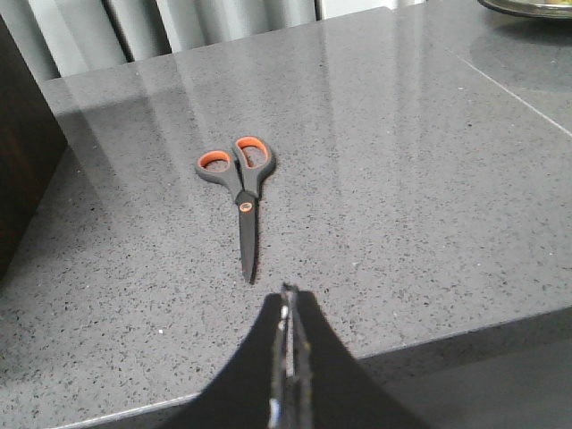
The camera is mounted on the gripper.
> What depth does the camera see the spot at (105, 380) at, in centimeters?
27.5cm.
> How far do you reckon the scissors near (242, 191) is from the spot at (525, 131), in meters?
0.269m.
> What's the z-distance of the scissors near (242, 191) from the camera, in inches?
15.5in.
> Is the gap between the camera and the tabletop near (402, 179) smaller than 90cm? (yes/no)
Yes.
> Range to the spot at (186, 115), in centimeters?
55.6cm.
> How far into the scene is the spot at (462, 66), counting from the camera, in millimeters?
542mm.
